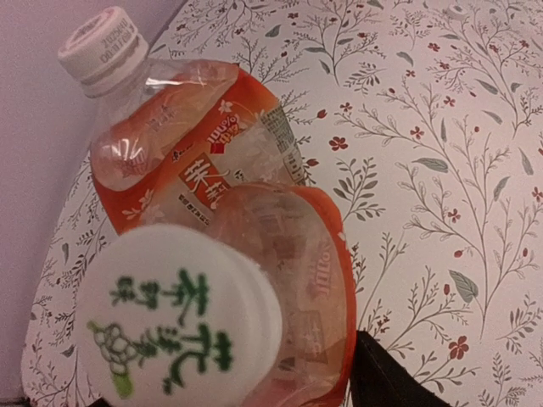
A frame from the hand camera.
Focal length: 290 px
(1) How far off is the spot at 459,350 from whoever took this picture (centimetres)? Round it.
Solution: 17 cm.
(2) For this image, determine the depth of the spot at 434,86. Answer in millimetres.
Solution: Estimated at 263 mm.
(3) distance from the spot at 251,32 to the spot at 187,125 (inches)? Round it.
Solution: About 12 in apart.
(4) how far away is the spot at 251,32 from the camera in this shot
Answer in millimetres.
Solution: Roughly 361 mm.
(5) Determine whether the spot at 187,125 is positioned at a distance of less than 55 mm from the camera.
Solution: no
